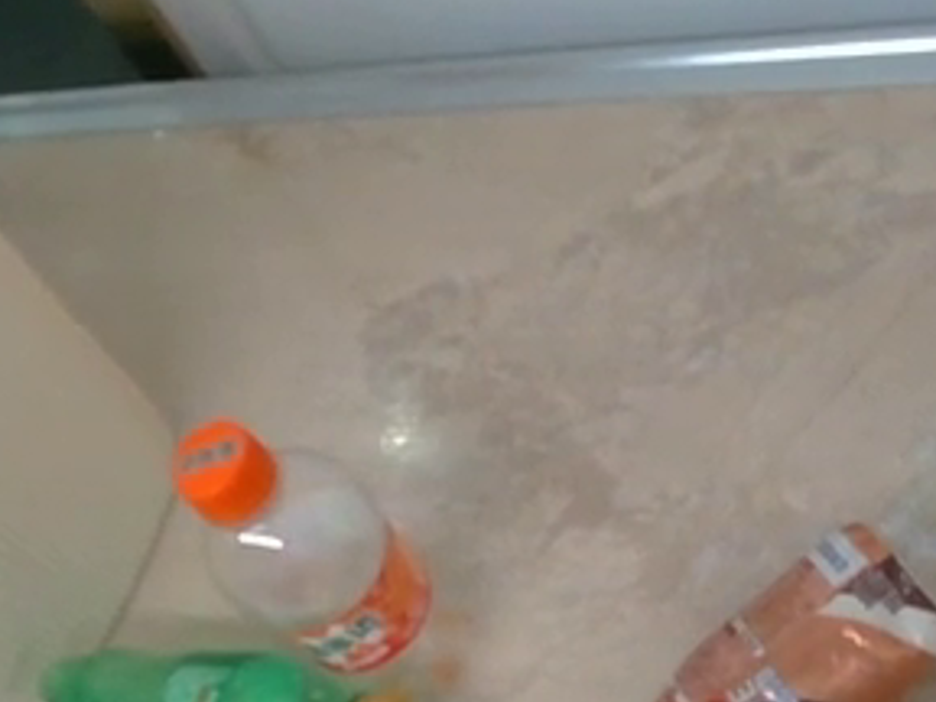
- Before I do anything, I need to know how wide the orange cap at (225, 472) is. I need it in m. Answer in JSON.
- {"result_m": 0.034}
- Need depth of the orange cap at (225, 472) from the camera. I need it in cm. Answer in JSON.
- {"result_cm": 40.5}
